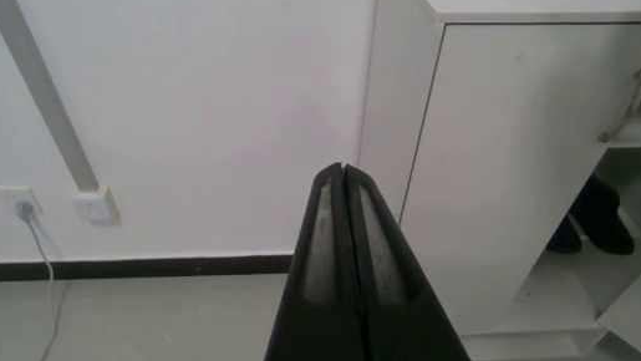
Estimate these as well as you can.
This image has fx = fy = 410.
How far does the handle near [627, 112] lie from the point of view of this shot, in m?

0.520 meters

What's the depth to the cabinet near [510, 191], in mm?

614 millimeters

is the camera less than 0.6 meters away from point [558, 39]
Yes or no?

yes

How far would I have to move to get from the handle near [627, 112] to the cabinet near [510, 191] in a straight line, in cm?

17.2 centimeters

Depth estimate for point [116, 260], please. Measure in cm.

110.1 centimeters

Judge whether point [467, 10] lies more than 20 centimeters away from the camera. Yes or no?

yes

